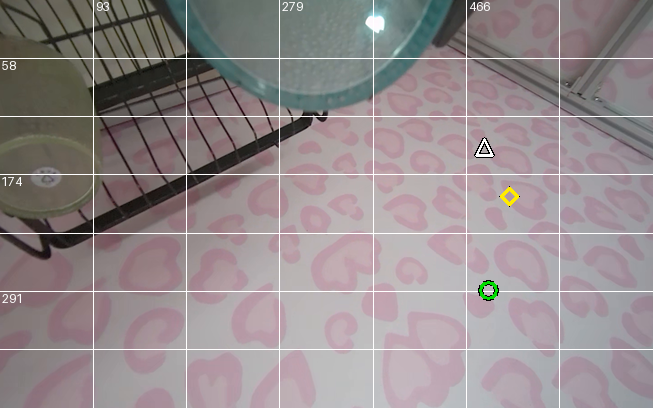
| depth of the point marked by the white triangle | 54 centimetres |
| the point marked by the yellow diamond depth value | 48 centimetres |
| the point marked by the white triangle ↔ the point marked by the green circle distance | 26 centimetres |
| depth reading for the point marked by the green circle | 38 centimetres |
